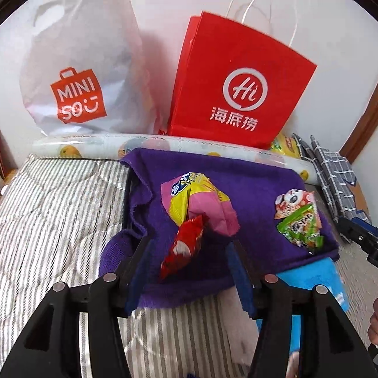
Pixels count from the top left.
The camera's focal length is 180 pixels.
Query: So how far away from us is the red Hi paper bag located at [237, 84] in this picture?
Result: 26.8 cm
Query: Depth reading at the red snack packet located at [183, 247]?
Result: 14.0 cm
Query: Could you estimate how far the green packet located at [301, 227] is from the camera?
Result: 23.1 cm
Query: Estimate the camera's range to the pink-and-yellow packet located at [202, 200].
Result: 18.6 cm
Query: Would the point at [88, 125] be farther from the viewpoint than the purple towel located at [259, 189]? Return a boolean.
Result: false
Query: How distant is the white Miniso bag located at [82, 75] from the purple towel located at [259, 189]?
Result: 35.5 cm
